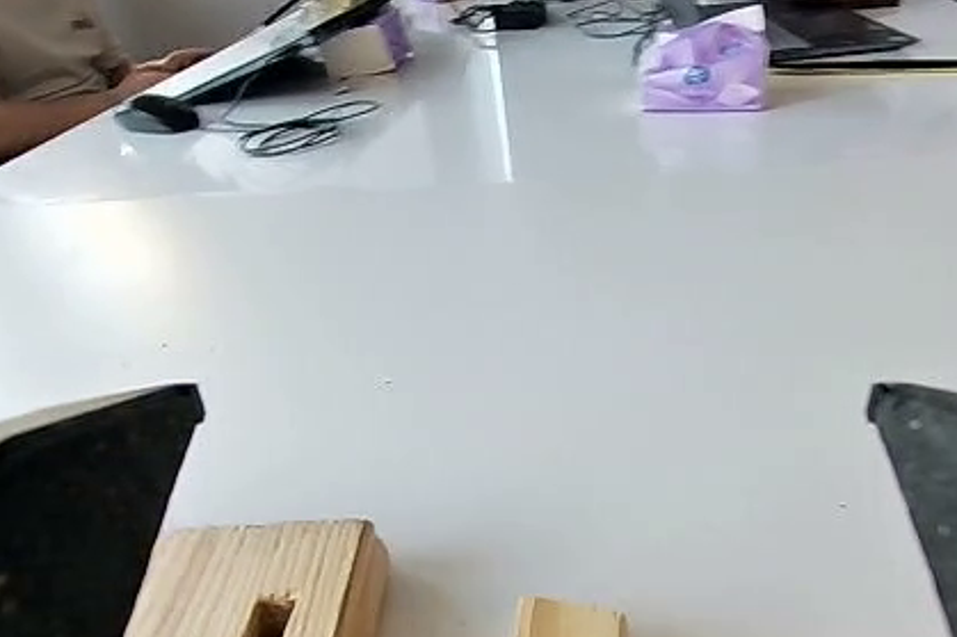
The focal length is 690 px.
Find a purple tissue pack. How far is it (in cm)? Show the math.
Pixel: (709, 67)
Edges: (642, 59), (766, 59)
Span in pixels = 766 - 642 = 124 px
Actual span ~ 11.8 cm
Depth = focal length * actual span / span in pixels = 690 * 11.8 / 124 = 65.7 cm
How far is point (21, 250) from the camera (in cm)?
53.5
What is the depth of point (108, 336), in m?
0.420
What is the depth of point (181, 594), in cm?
23.0
